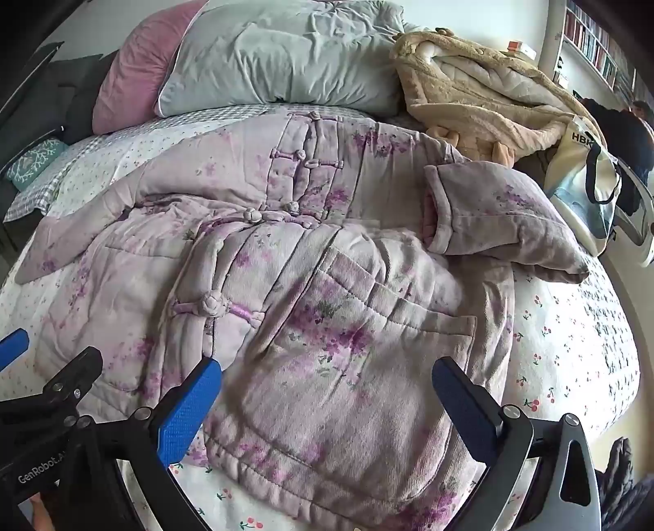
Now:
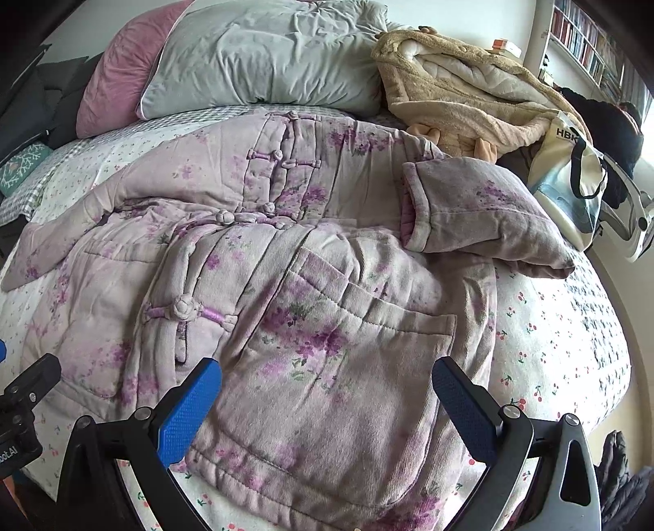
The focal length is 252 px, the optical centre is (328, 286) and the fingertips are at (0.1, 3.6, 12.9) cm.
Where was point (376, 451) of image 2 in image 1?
[398, 447]
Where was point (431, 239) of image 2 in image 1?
[452, 242]
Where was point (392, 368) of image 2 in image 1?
[414, 367]
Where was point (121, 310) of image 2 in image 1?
[145, 304]
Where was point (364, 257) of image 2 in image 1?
[390, 258]
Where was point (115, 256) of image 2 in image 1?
[138, 251]
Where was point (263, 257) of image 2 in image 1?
[292, 256]
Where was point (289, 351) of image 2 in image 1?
[315, 348]
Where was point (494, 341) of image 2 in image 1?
[511, 343]
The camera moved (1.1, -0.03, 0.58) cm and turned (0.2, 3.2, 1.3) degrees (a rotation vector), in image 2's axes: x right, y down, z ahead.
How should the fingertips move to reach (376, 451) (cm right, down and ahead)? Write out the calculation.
In image 1: (398, 447)
Lens distortion: too large to triangulate
Depth by eye ≈ 14.4 cm
Right of the camera ≈ 3.3 cm
Down from the camera ≈ 11.3 cm
From the fingertips = (right, down, depth) − fingertips = (3.3, 11.3, 14.4) − (0.1, 3.6, 12.9) = (3.2, 7.7, 1.5) cm
Between the fingers? no
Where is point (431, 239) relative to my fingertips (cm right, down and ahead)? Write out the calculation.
In image 1: (452, 242)
Lens distortion: too large to triangulate
Depth by eye ≈ 25.3 cm
Right of the camera ≈ 11.2 cm
Down from the camera ≈ -5.1 cm
From the fingertips = (right, down, depth) − fingertips = (11.2, -5.1, 25.3) − (0.1, 3.6, 12.9) = (11.1, -8.7, 12.4) cm
Between the fingers? no
